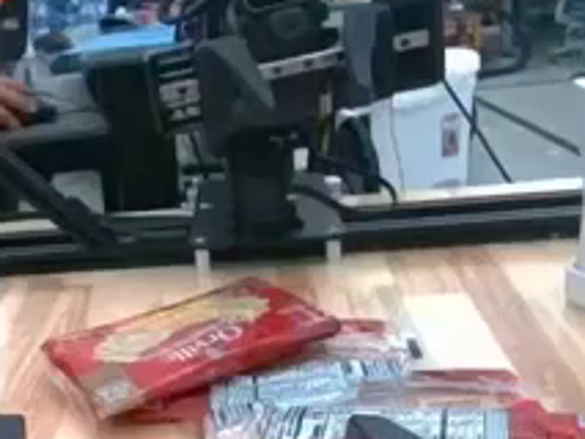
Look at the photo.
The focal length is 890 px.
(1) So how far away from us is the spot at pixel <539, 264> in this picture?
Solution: Maybe 71.9 cm.
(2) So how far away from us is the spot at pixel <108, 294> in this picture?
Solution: Maybe 70.4 cm.
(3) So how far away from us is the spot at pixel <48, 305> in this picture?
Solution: Maybe 69.0 cm.
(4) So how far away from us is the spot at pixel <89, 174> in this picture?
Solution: Maybe 111.3 cm.
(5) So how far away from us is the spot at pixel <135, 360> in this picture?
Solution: Maybe 53.9 cm.
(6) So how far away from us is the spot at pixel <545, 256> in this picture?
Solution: Maybe 74.0 cm.
